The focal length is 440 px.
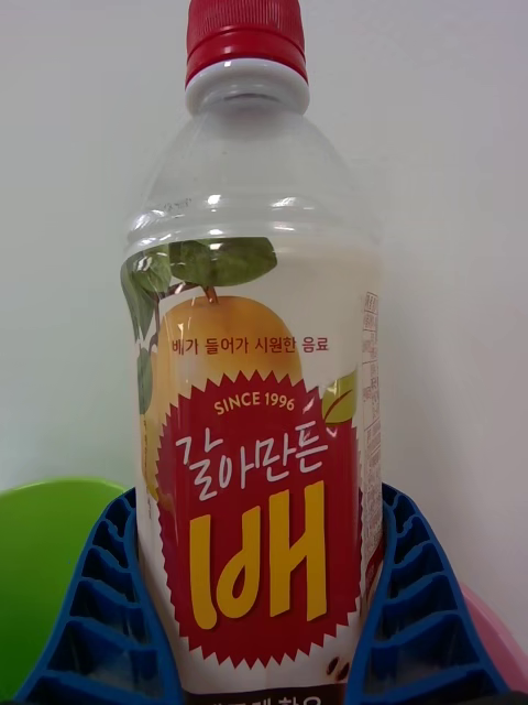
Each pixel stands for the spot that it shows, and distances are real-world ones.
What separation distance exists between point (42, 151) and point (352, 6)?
0.241 m

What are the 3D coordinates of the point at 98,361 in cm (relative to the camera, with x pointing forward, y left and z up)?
(33.7, 12.6, -0.5)

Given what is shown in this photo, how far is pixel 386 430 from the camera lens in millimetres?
288

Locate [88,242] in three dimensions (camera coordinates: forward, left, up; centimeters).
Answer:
(30.8, 12.2, 8.1)

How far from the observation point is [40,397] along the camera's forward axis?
375mm

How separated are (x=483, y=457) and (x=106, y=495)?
246mm

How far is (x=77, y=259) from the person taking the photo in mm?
313

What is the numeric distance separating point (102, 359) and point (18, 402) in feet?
0.375

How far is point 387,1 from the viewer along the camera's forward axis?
296 mm

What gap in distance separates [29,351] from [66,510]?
13.8 centimetres

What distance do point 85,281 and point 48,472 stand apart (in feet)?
0.631

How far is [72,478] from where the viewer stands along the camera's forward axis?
0.984ft

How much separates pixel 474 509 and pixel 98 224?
1.041ft

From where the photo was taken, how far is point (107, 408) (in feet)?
1.157

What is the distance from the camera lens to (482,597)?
0.289m

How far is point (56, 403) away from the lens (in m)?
0.371

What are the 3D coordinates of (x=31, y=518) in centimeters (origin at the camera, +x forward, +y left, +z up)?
(29.8, 15.9, -11.3)

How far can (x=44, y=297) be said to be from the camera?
1.088ft
